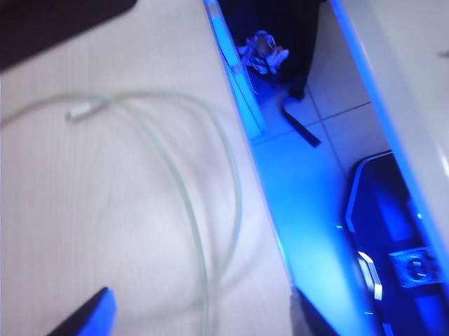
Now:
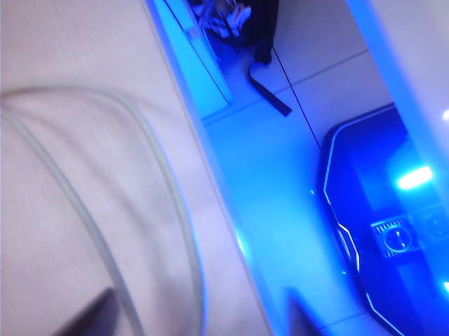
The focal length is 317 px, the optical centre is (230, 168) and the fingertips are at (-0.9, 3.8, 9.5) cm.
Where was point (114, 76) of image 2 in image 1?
[194, 89]
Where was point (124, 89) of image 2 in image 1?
[200, 97]
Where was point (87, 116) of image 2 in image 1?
[174, 114]
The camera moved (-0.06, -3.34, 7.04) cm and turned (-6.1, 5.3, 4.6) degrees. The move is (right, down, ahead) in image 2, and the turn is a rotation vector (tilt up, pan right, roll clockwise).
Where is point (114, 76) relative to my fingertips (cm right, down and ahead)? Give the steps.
Match in image 1: (194, 89)
Lens distortion: small
Corrected for the turn = (194, 89) rotated by (6.1, -5.3, -4.6) degrees = (154, 55)
Shift in x = 154 - 114 = 40 px
Pixels from centre = 154 - 230 = -76 px
Depth = (focal length * move right - pixels from centre * move ahead) / shift = (317 * (-0.06) - (-76) * 7.04) / 40 = (-19.02 - (-535.04)) / 40 = 516.02 / 40 = 12.9 cm
Right of the camera = (x - centre x) * depth / focal length = (114 - 230) * 12.9 / 317 = -4.7 cm
Down from the camera = (y - centre y) * depth / focal length = (76 - 168) * 12.9 / 317 = -3.7 cm
From the fingertips = (right, down, depth) - fingertips = (-4.7, -3.7, 12.9) - (-0.9, 3.8, 9.5) = (-3.8, -7.5, 3.4) cm
If I closed now, would that point be between the fingertips? no
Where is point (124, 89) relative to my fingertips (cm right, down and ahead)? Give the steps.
Match in image 1: (200, 97)
Lens distortion: small
Corrected for the turn = (200, 97) rotated by (6.1, -5.3, -4.6) degrees = (161, 63)
Shift in x = 161 - 124 = 37 px
Pixels from centre = 161 - 230 = -69 px
Depth = (focal length * move right - pixels from centre * move ahead) / shift = (317 * (-0.06) - (-69) * 7.04) / 37 = (-19.02 - (-485.76)) / 37 = 466.74 / 37 = 12.6 cm
Right of the camera = (x - centre x) * depth / focal length = (124 - 230) * 12.6 / 317 = -4.2 cm
Down from the camera = (y - centre y) * depth / focal length = (89 - 168) * 12.6 / 317 = -3.1 cm
From the fingertips = (right, down, depth) - fingertips = (-4.2, -3.1, 12.6) - (-0.9, 3.8, 9.5) = (-3.3, -6.9, 3.1) cm
If I closed now, would that point be between the fingertips? no
